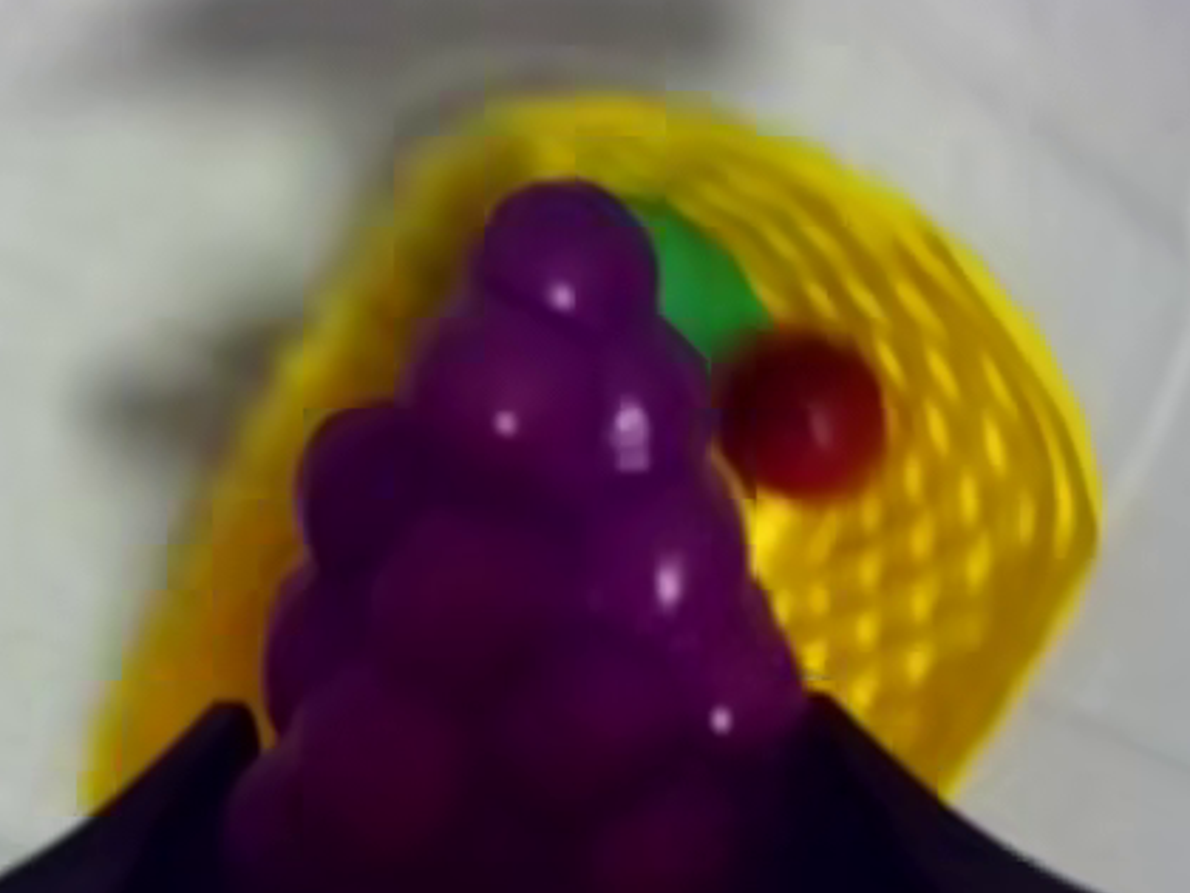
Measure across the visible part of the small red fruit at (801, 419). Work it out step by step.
Real span ≈ 4.5 cm
Edge pixels: (801, 330), (801, 500)
Span in the image = 500 − 330 = 170 px
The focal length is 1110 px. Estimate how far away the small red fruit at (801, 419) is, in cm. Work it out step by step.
Distance = focal length × real span ÷ span in the image = 1110 × 4.5 ÷ 170 = 29.4 cm
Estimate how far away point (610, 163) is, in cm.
21.6
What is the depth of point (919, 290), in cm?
23.8
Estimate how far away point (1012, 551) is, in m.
0.259
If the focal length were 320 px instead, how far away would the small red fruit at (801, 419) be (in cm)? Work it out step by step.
Distance = focal length × real span ÷ span in the image = 320 × 4.5 ÷ 170 = 8.5 cm
